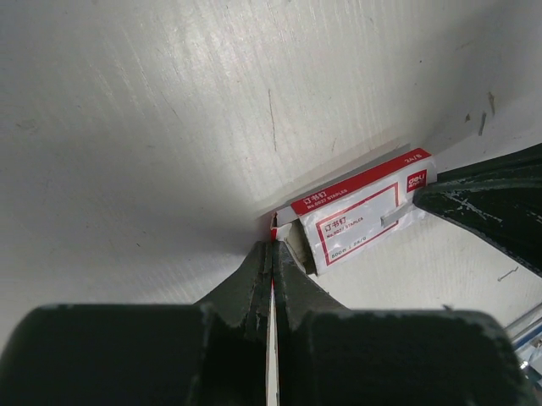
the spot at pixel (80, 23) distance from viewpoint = 9.1 centimeters
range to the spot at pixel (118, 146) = 10.9 centimeters
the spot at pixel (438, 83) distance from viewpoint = 14.9 centimeters
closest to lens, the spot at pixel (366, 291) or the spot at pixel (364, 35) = The spot at pixel (364, 35)
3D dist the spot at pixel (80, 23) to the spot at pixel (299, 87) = 7.2 centimeters
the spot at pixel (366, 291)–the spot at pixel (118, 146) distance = 15.6 centimeters
